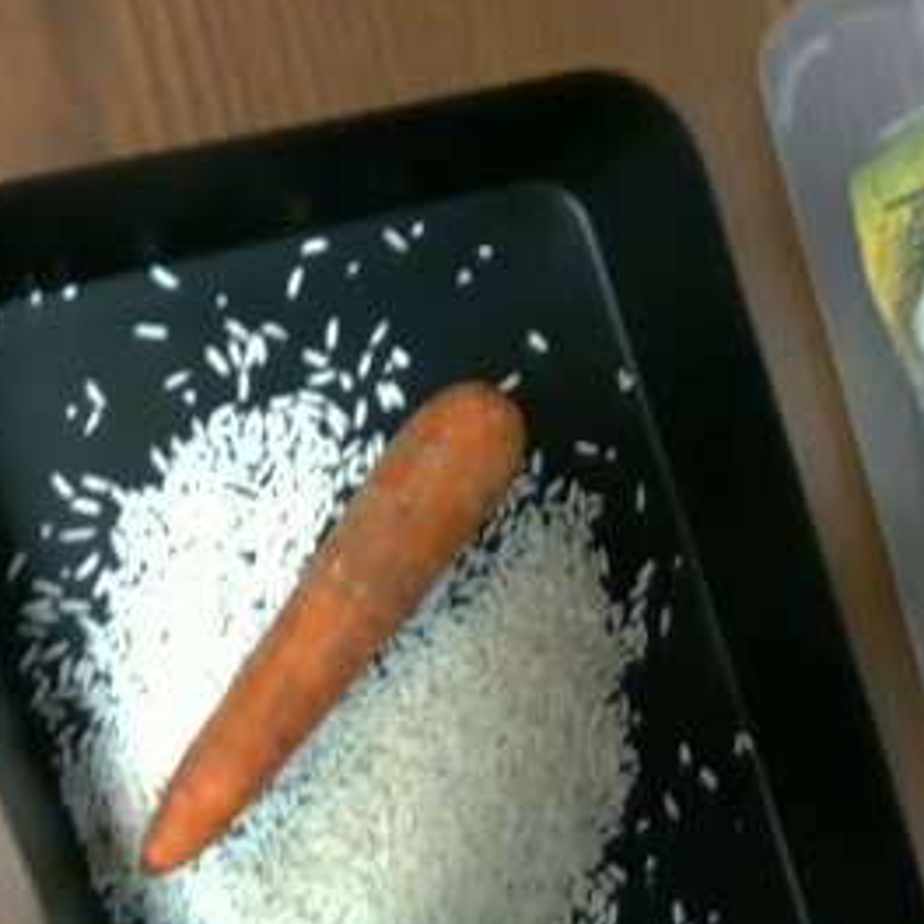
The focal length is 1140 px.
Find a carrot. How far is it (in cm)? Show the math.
Pixel: (418, 512)
Opposite edges: (183, 863), (496, 394)
Span in pixels = sqrt((496 - 183)^2 + (863 - 394)^2) = 564 px
True span ≈ 12.3 cm
Distance = focal length * true span / span in pixels = 1140 * 12.3 / 564 = 24.9 cm
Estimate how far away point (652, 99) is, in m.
0.26
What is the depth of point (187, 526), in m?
0.26
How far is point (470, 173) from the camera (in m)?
0.28
